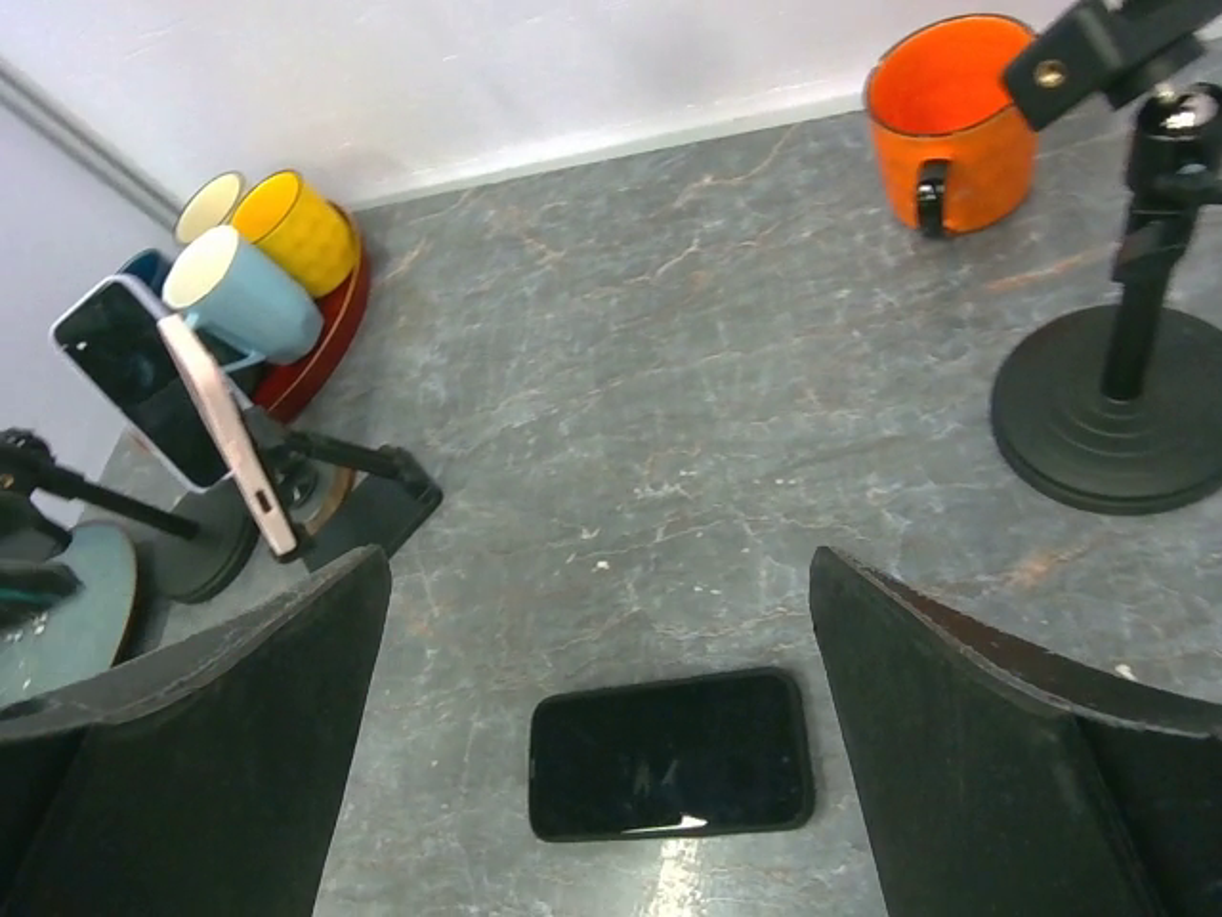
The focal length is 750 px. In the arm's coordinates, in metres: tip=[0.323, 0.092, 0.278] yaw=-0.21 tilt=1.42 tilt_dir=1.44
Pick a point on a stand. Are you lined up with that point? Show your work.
Stand: at (1110, 396)
Spot straight below the gripper: (839, 759)
Error right in the picture: about 0.155 m
Error up in the picture: about 0.147 m
Picture right, in the arm's axes = (cos(yaw), sin(yaw)) = (cos(-0.21), sin(-0.21)) = (0.978, -0.208)
Picture up, in the arm's axes = (-sin(yaw), cos(yaw)) = (0.208, 0.978)
Move = error right * picture right + error up * picture up = 0.155 * (0.978, -0.208) + 0.147 * (0.208, 0.978) = (0.182, 0.112) m
New position = tip + move = (0.323, 0.092) + (0.182, 0.112) = (0.505, 0.204) m
Distance to move = sqrt(0.182^2 + 0.112^2) = 0.214 m
Lined up (within 0.02 m)? 0.214 >= 0.02, so no
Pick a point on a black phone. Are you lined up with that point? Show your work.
Black phone: at (701, 755)
Spot straight below the gripper: (839, 759)
Error right in the picture: about -0.067 m
Error up in the picture: about 0.005 m
Picture right, in the arm's axes = (cos(yaw), sin(yaw)) = (cos(-0.21), sin(-0.21)) = (0.978, -0.208)
Picture up, in the arm's axes = (-sin(yaw), cos(yaw)) = (0.208, 0.978)
Move = error right * picture right + error up * picture up = -0.067 * (0.978, -0.208) + 0.005 * (0.208, 0.978) = (-0.064, 0.019) m
New position = tip + move = (0.323, 0.092) + (-0.064, 0.019) = (0.259, 0.111) m
Distance to move = sqrt((-0.064)^2 + 0.019^2) = 0.067 m
Lined up (within 0.02 m)? 0.067 >= 0.02, so no
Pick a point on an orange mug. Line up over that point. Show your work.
Orange mug: at (957, 144)
Spot straight below the gripper: (839, 759)
Error right in the picture: about 0.120 m
Error up in the picture: about 0.276 m
Picture right, in the arm's axes = (cos(yaw), sin(yaw)) = (cos(-0.21), sin(-0.21)) = (0.978, -0.208)
Picture up, in the arm's axes = (-sin(yaw), cos(yaw)) = (0.208, 0.978)
Move = error right * picture right + error up * picture up = 0.120 * (0.978, -0.208) + 0.276 * (0.208, 0.978) = (0.175, 0.245) m
New position = tip + move = (0.323, 0.092) + (0.175, 0.245) = (0.498, 0.337) m
Distance to move = sqrt(0.175^2 + 0.245^2) = 0.301 m
Lined up to begin with (within 0.02 m)? 0.301 >= 0.02, so no
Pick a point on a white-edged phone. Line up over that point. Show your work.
White-edged phone: at (201, 373)
Spot straight below the gripper: (839, 759)
Error right in the picture: about -0.258 m
Error up in the picture: about 0.176 m
Picture right, in the arm's axes = (cos(yaw), sin(yaw)) = (cos(-0.21), sin(-0.21)) = (0.978, -0.208)
Picture up, in the arm's axes = (-sin(yaw), cos(yaw)) = (0.208, 0.978)
Move = error right * picture right + error up * picture up = -0.258 * (0.978, -0.208) + 0.176 * (0.208, 0.978) = (-0.216, 0.226) m
New position = tip + move = (0.323, 0.092) + (-0.216, 0.226) = (0.107, 0.318) m
Distance to move = sqrt((-0.216)^2 + 0.226^2) = 0.313 m
Lined up to begin with (within 0.02 m)? 0.313 >= 0.02, so no
